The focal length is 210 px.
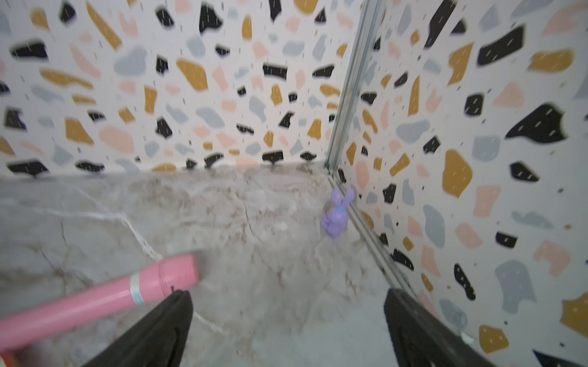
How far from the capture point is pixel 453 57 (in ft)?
0.870

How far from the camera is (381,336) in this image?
0.267 metres

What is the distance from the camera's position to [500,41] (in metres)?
0.219

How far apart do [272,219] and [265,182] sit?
10.5 cm

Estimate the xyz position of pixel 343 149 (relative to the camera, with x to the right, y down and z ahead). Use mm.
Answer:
(137, -79, 528)

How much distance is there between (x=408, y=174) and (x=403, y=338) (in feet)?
1.033

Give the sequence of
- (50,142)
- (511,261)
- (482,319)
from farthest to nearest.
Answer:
1. (50,142)
2. (482,319)
3. (511,261)

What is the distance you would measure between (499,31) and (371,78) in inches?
8.22

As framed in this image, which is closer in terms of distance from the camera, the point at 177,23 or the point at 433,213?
the point at 433,213

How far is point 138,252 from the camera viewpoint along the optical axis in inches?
12.38

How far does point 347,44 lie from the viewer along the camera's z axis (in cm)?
40.9

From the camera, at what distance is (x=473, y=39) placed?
9.58 inches

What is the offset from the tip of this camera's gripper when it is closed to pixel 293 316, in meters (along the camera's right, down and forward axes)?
(0.004, 0.116, 0.179)

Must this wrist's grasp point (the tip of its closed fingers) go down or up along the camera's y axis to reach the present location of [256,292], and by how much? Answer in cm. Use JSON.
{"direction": "down", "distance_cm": 9.4}

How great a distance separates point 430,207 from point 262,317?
0.939 feet

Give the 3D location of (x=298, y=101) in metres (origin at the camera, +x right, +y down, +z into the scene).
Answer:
(0.018, -0.164, 0.451)

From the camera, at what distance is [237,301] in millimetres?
279

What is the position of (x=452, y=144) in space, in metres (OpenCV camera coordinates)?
(0.220, -0.048, 0.279)

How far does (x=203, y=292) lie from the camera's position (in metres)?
0.282

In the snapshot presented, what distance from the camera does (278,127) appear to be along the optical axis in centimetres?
47.3

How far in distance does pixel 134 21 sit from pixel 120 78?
0.089 metres

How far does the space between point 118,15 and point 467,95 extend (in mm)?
507

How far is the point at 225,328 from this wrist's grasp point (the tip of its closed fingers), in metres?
0.214

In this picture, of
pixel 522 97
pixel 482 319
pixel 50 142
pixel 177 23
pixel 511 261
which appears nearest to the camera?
pixel 522 97

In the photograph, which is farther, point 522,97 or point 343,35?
point 343,35

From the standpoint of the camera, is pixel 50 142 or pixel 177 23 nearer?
pixel 177 23

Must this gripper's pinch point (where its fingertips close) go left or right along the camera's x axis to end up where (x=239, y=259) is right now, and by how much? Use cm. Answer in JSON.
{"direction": "left", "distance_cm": 8.0}
